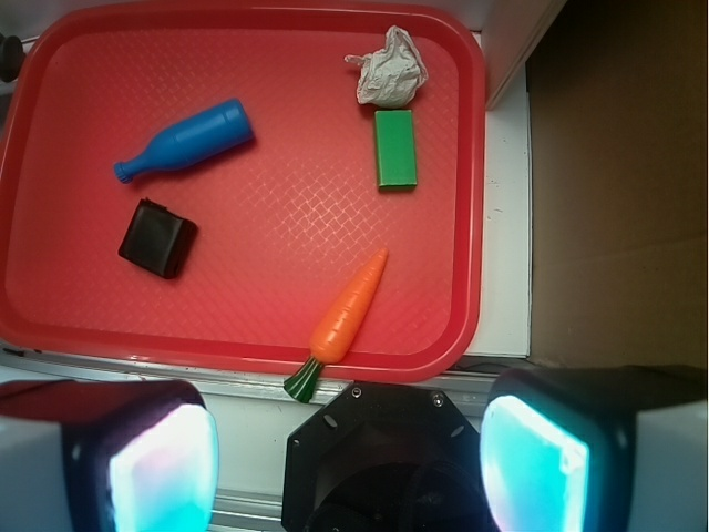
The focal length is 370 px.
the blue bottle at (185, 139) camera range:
279 mm.
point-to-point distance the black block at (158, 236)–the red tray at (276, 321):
112 mm.
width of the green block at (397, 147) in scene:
32 mm.
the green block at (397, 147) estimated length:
64 mm.
